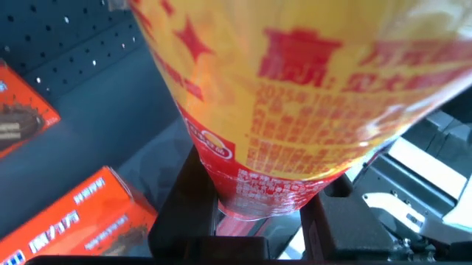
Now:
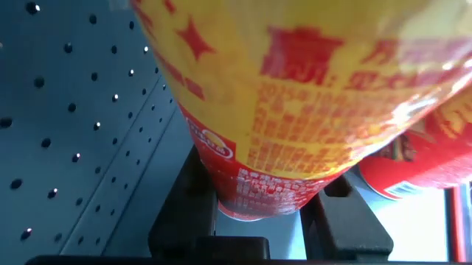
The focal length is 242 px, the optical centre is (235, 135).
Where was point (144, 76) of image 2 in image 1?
out of view
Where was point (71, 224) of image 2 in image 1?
[102, 27]
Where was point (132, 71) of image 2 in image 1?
out of view
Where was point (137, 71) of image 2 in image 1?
out of view
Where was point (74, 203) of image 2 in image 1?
[108, 17]
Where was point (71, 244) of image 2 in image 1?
[98, 38]
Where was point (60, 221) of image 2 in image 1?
[99, 20]
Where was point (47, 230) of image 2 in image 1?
[93, 18]
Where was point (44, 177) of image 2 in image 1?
out of view
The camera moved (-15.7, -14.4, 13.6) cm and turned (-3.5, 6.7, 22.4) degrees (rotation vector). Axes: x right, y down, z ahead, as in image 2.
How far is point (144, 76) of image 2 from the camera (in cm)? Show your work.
Match in image 1: out of view, so can't triangulate
Depth ~ 20.2 cm
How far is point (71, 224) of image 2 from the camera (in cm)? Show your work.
Match in image 1: (102, 27)
Lens distortion: small
With the camera's turn undone = (102, 27) rotated by (3.5, -6.7, -22.4) degrees = (20, 71)
Disparity in y = 71 - 224 = -153 px
Pixels from centre = 71 - 135 = -64 px
Depth = (focal length * move down - pixels from centre * move ahead) / disparity = (242 * (-14.4) - (-64) * 13.6) / (-153) = (-3484.8 - (-870.4)) / (-153) = -2614.4 / (-153) = 17.1 cm
